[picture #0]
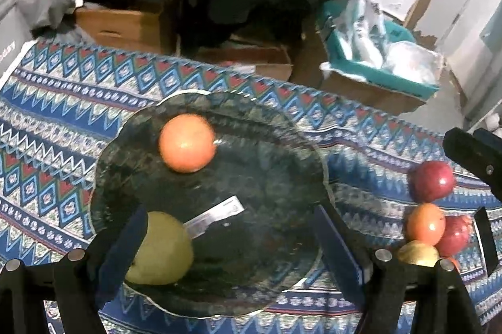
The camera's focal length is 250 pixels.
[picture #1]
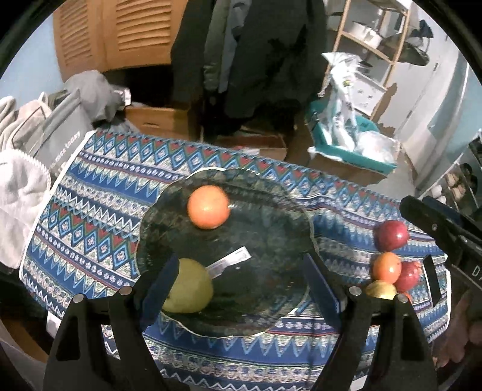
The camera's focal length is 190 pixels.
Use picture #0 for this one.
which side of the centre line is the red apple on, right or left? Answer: right
